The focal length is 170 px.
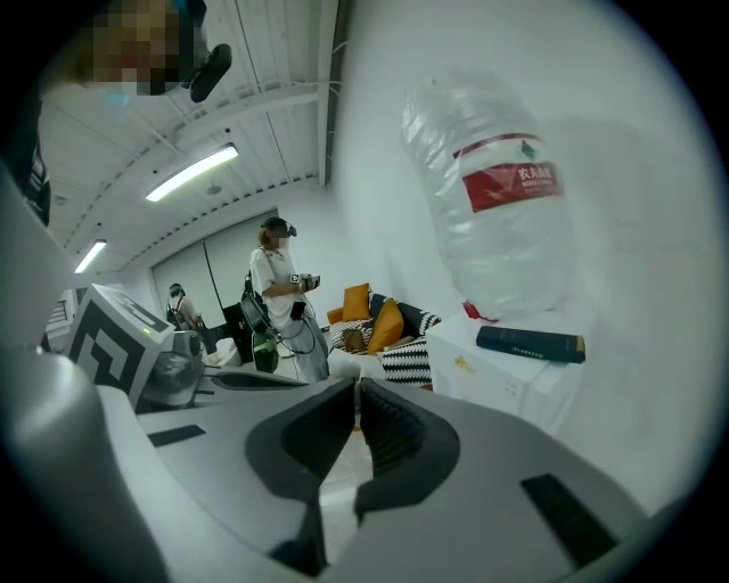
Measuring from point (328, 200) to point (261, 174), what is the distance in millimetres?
1204

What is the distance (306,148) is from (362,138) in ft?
4.724

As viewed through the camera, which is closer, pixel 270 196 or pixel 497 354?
pixel 497 354

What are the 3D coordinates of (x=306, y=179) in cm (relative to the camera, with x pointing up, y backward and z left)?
(209.5, -274.0, 102.6)

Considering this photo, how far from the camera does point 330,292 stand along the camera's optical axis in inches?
116.97

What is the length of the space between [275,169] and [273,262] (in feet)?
6.702

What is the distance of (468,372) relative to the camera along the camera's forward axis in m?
0.273

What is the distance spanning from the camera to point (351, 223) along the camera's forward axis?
221.8 cm

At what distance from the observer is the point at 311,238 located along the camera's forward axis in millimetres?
2850

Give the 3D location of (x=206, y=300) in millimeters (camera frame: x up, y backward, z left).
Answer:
(-130, -2749, 3121)

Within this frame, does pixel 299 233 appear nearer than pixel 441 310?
No

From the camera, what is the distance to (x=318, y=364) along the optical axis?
1.358 m

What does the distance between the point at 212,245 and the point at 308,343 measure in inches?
122.84

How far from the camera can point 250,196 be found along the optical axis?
101.14 inches

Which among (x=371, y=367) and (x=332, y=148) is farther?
(x=332, y=148)

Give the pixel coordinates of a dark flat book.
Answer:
[532,343]

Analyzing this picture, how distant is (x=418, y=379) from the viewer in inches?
30.74

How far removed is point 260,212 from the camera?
2.667 meters
